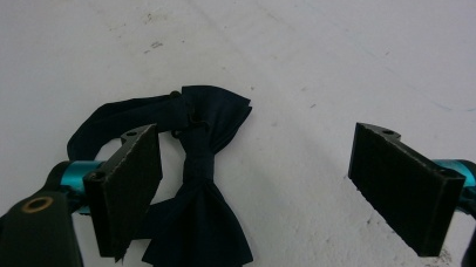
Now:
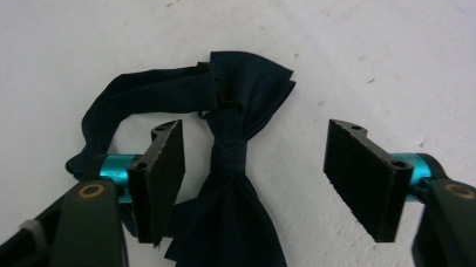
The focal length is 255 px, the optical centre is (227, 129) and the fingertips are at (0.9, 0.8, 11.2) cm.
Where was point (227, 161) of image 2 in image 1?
[197, 170]
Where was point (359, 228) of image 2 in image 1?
[314, 225]
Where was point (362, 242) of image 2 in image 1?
[318, 237]
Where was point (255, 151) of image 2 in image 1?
[221, 165]
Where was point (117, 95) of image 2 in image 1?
[101, 120]
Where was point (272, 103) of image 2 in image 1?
[234, 123]
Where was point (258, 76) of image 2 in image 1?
[222, 103]
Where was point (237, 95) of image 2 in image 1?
[204, 118]
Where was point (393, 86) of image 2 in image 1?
[330, 109]
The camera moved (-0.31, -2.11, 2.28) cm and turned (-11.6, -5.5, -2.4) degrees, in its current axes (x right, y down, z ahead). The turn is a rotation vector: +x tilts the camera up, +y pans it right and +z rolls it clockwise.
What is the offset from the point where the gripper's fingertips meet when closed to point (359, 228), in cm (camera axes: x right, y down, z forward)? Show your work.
Same point in image 1: (314, 225)
Lens distortion: small
Without the rotation = (314, 225) rotated by (11.6, 5.5, 2.4) degrees = (334, 176)
Shift in y = 176 - 228 = -52 px
Pixels from centre = 176 - 129 = 47 px
Depth = (focal length * move down - pixels from centre * move ahead) / shift = (255 * (-2.11) - 47 * 2.28) / (-52) = (-538.05 - 107.16) / (-52) = -645.21 / (-52) = 12.4 cm
Right of the camera = (x - centre x) * depth / focal length = (359 - 227) * 12.4 / 255 = 6.4 cm
Down from the camera = (y - centre y) * depth / focal length = (228 - 129) * 12.4 / 255 = 4.8 cm
From the fingertips = (right, down, depth) - fingertips = (6.4, 4.8, 12.4) - (0.9, 0.8, 11.2) = (5.5, 4.0, 1.2) cm
Between the fingers? no
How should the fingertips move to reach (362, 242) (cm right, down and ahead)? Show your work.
Same point in image 1: (318, 237)
Lens distortion: small
Without the rotation = (318, 237) rotated by (11.6, 5.5, 2.4) degrees = (336, 187)
Shift in y = 187 - 242 = -55 px
Pixels from centre = 187 - 129 = 58 px
Depth = (focal length * move down - pixels from centre * move ahead) / shift = (255 * (-2.11) - 58 * 2.28) / (-55) = (-538.05 - 132.24) / (-55) = -670.29 / (-55) = 12.2 cm
Right of the camera = (x - centre x) * depth / focal length = (362 - 227) * 12.2 / 255 = 6.5 cm
Down from the camera = (y - centre y) * depth / focal length = (242 - 129) * 12.2 / 255 = 5.4 cm
From the fingertips = (right, down, depth) - fingertips = (6.5, 5.4, 12.2) - (0.9, 0.8, 11.2) = (5.6, 4.6, 1.0) cm
Between the fingers? no
